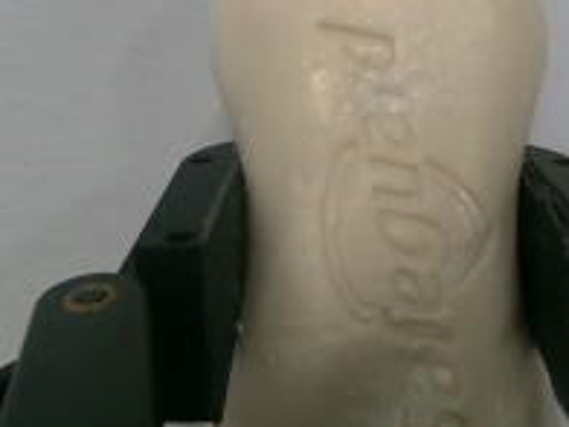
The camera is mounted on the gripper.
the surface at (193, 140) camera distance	121 mm
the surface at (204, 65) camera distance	123 mm
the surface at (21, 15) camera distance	125 mm
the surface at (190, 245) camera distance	76 mm
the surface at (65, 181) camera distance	121 mm
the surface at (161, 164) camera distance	121 mm
